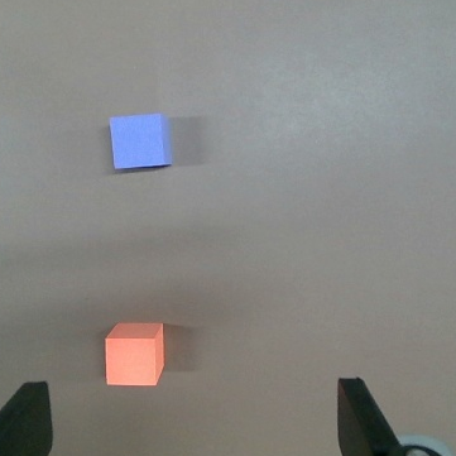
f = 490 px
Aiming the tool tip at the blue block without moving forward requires 8.4 cm left and 9.6 cm up.
